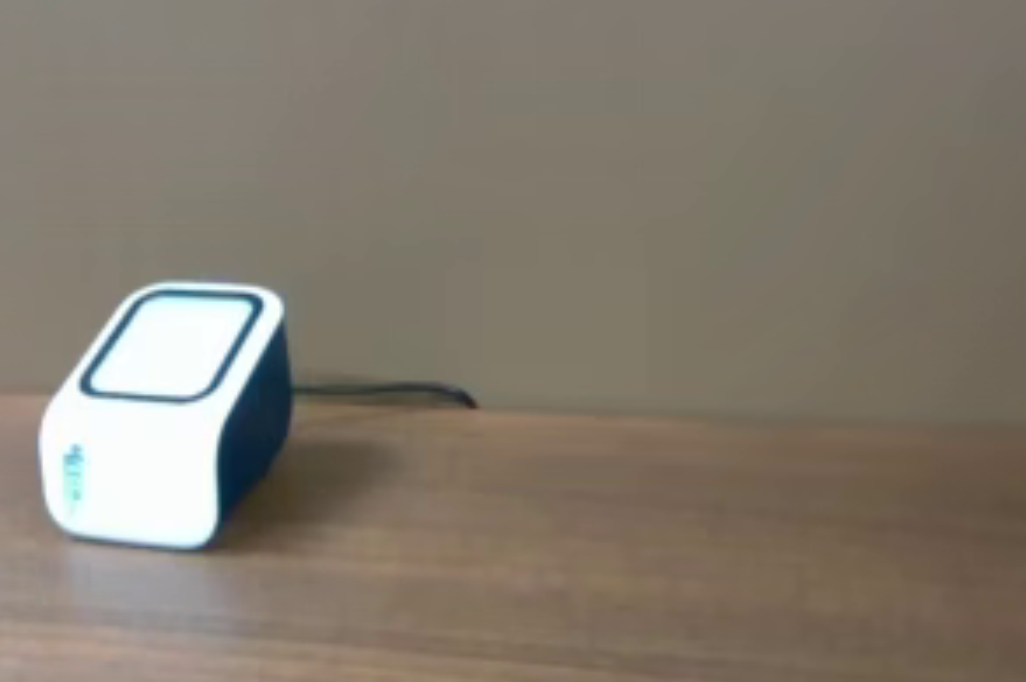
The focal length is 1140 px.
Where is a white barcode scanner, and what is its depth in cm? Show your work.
Location: (169, 410)
Opposite edges: (43, 416), (288, 416)
Size in pixels = 288 - 43 = 245 px
Real size ≈ 11.2 cm
Depth = focal length * real size / size in pixels = 1140 * 11.2 / 245 = 52.1 cm
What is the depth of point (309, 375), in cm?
65.7
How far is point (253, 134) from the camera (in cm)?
59.8
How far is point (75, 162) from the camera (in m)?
0.62
